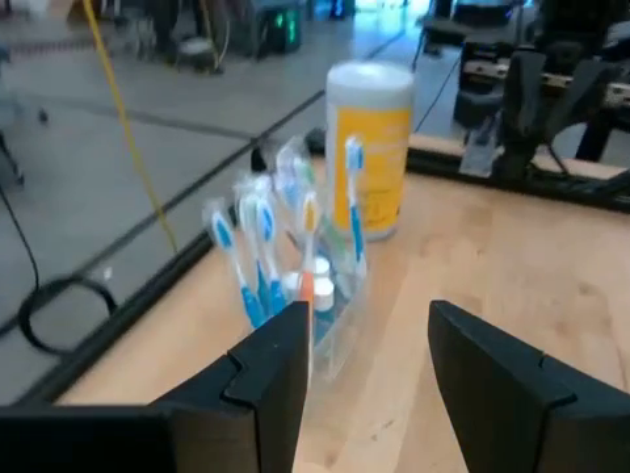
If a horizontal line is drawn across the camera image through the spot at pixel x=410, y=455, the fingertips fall above it.
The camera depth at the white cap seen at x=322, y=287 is 37.0 cm.
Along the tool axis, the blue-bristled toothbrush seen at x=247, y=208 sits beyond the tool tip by 22.8 cm.
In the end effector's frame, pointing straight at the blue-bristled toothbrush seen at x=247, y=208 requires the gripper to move down.
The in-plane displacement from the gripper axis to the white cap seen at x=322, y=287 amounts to 1.6 cm to the left and 10.9 cm down.
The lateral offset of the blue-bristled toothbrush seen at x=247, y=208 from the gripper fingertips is 7.4 cm to the left.
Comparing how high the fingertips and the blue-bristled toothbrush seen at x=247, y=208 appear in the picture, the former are lower.
